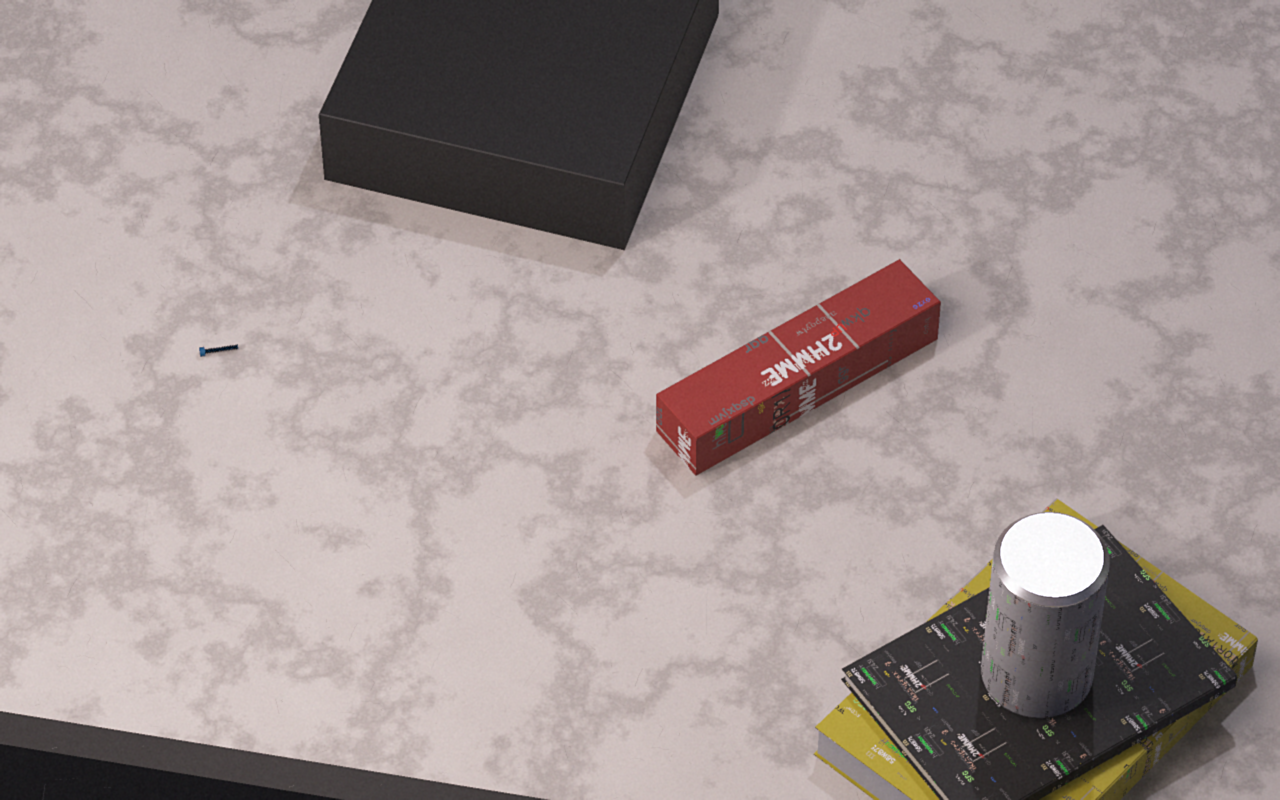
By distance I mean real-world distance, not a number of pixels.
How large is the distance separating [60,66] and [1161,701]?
88.1cm

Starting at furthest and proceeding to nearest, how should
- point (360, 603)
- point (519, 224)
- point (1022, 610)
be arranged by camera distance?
point (519, 224), point (360, 603), point (1022, 610)

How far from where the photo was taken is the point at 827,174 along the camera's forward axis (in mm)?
2859

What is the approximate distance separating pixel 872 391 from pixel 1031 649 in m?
0.308

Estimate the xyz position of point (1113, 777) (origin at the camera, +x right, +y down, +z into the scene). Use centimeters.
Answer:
(27.6, 22.0, 253.7)

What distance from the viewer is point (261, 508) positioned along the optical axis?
8.836ft

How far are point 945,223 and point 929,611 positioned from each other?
309mm

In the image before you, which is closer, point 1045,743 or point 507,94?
point 1045,743

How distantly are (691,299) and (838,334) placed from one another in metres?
0.116

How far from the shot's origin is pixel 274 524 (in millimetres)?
2686

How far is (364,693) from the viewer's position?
102.71 inches

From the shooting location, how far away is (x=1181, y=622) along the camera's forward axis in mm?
2590

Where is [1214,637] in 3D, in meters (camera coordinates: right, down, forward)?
(0.343, 0.142, 2.597)

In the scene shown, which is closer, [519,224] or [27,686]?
[27,686]

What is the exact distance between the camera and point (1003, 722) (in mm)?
2546

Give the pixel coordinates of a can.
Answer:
[1044, 614]

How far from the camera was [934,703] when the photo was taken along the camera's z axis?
2554mm

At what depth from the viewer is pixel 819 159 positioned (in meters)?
2.867
